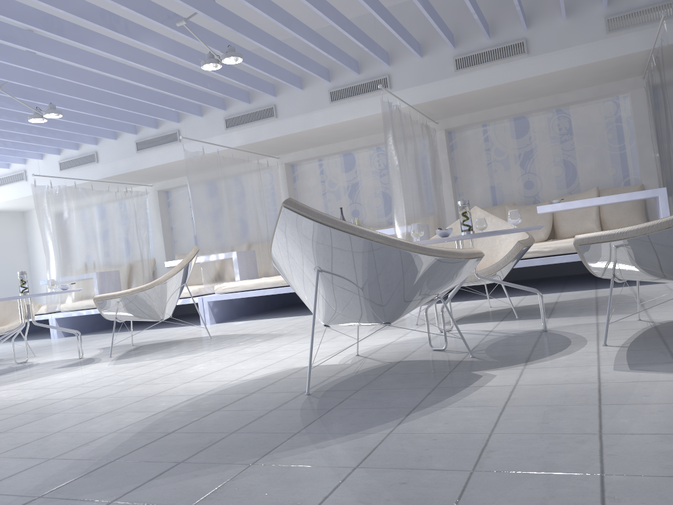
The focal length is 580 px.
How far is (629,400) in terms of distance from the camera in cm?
163

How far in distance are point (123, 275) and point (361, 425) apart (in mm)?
6988

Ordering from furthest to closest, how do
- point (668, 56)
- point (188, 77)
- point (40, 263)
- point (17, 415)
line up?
point (40, 263)
point (188, 77)
point (668, 56)
point (17, 415)

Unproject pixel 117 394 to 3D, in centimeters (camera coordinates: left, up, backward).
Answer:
(103, -67, -274)

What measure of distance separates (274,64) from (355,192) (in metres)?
2.20

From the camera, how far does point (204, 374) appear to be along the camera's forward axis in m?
3.00

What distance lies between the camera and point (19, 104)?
6.05 meters

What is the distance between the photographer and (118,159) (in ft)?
25.4

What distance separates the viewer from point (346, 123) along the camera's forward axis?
6.52m

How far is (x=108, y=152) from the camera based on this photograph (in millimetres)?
7804

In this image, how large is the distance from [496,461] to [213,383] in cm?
171

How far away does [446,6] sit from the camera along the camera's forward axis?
591cm

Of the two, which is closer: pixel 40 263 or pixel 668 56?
pixel 668 56

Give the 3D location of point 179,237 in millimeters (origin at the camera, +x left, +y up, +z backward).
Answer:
(2385, 235, -8870)

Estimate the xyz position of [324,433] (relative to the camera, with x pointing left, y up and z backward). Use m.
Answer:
(0.03, -0.52, -1.69)

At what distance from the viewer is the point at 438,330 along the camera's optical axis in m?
3.37

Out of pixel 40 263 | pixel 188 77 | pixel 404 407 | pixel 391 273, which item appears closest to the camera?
pixel 404 407

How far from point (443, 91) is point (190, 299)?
3.38 metres

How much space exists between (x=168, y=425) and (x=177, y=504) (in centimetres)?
76

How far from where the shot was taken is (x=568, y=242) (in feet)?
15.1

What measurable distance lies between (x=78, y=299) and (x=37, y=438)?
5.61m

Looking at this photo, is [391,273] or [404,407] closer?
[404,407]

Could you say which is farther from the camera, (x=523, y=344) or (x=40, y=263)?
(x=40, y=263)
